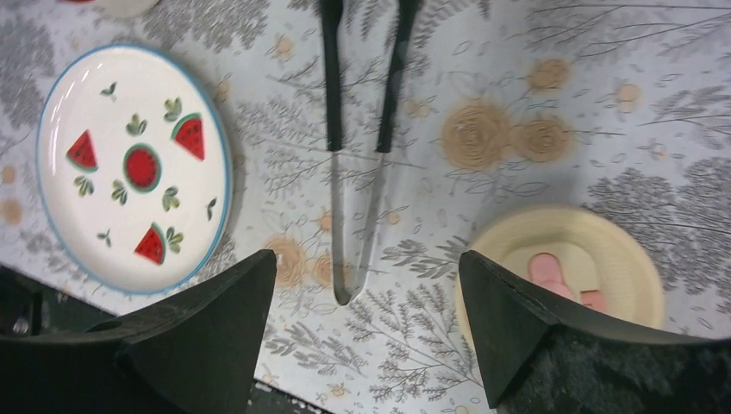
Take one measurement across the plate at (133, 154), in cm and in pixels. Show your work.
Actual size ≈ 20.5 cm
Edges: (103, 46), (164, 289)
Size in the image = √((164 - 103)² + (289 - 46)²) = 251 px
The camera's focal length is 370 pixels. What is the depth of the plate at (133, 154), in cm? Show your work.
Distance = focal length × actual size / size in the image = 370 × 20.5 / 251 = 30.2 cm
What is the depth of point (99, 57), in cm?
30.1
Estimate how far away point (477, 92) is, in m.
0.239
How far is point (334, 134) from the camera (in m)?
0.270
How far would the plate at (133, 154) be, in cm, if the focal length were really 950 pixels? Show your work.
Distance = focal length × actual size / size in the image = 950 × 20.5 / 251 = 77.6 cm
